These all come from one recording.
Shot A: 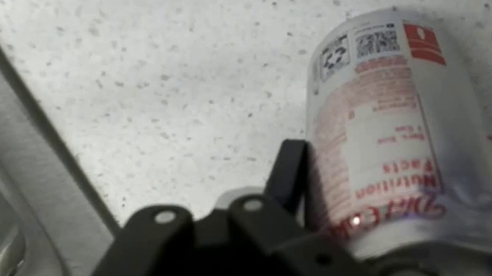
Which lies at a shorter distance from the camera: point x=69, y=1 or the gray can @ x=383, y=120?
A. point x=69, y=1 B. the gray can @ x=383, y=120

B

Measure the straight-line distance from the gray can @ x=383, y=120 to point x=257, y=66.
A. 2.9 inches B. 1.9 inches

A

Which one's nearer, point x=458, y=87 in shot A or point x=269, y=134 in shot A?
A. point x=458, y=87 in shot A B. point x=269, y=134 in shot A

A

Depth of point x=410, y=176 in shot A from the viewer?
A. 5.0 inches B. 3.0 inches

A

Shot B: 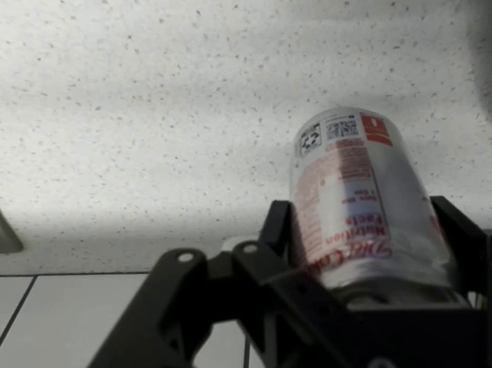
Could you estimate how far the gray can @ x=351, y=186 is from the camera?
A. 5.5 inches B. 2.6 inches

A

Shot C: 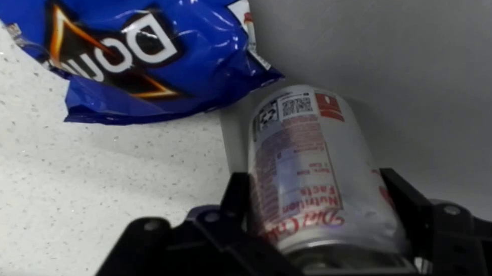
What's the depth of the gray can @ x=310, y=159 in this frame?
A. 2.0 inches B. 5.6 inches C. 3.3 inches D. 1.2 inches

B

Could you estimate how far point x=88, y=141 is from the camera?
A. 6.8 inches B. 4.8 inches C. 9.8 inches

C

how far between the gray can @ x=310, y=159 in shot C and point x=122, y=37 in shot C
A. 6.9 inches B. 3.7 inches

B

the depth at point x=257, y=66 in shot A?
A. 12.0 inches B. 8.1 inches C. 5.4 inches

B

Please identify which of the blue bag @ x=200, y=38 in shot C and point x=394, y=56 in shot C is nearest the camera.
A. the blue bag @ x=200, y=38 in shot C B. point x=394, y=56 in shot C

A

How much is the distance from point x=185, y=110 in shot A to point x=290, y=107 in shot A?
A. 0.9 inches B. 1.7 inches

B

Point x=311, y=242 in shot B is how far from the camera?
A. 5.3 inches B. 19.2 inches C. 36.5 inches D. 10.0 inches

A

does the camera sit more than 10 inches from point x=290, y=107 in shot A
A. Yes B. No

B

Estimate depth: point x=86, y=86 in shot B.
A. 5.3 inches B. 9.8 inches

B

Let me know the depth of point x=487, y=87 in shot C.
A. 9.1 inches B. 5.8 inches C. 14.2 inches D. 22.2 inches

A

